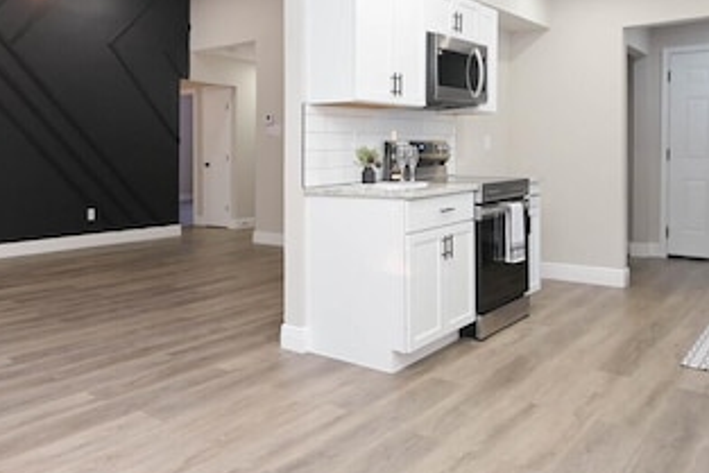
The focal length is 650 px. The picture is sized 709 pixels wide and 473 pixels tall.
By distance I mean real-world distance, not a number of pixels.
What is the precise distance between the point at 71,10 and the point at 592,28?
5504 millimetres

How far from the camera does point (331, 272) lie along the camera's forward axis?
3770mm

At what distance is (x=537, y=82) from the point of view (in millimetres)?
6235

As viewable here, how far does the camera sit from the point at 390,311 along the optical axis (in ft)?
11.7

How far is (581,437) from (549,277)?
3.46 metres

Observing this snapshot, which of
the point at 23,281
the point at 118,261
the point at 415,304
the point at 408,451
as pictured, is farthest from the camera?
the point at 118,261

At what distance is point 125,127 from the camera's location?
25.4ft

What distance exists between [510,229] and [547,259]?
195 cm

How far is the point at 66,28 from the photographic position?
691 centimetres

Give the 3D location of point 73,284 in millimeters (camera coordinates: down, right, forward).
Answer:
(416, -2486, 5537)

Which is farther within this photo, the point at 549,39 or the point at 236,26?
the point at 236,26

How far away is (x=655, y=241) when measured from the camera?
24.3ft

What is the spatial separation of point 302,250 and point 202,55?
5.83 m

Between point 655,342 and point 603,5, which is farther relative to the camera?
point 603,5

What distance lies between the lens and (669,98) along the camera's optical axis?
7.17 meters

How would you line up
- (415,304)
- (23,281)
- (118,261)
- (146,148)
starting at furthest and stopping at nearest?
(146,148) > (118,261) > (23,281) > (415,304)

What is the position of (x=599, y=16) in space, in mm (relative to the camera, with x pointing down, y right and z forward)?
(-1957, 2111, 5900)

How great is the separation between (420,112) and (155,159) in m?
4.49

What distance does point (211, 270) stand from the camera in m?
6.36

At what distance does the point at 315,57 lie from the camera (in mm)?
3737

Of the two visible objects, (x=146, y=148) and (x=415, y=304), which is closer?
(x=415, y=304)

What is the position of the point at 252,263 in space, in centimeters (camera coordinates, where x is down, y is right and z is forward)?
(26, -109, 678)

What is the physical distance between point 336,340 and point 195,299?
5.69 ft
